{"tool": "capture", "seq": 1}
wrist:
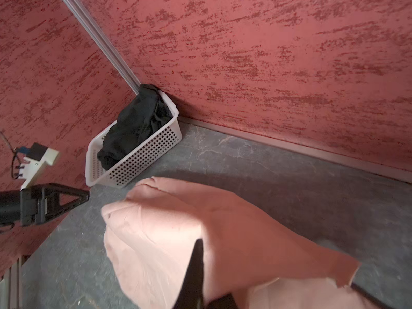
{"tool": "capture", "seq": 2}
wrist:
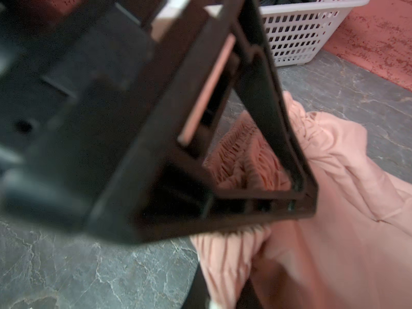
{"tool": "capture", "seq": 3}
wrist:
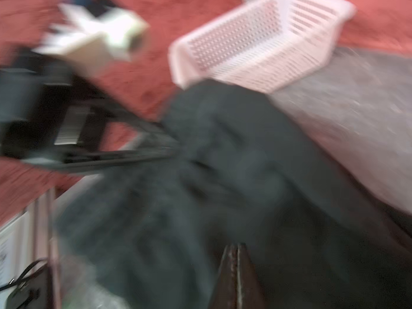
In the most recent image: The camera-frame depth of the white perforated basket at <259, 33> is 52.7 centimeters.
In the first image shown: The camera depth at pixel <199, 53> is 39.8 centimeters.
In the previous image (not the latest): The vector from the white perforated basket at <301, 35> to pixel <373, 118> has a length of 16.4 centimeters.
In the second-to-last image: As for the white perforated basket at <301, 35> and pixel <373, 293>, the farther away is the white perforated basket at <301, 35>.
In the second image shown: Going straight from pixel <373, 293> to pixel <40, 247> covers 30.4 centimeters.
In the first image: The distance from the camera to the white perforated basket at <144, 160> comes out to 57.5 centimeters.
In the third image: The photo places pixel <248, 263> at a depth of 8.0 centimeters.
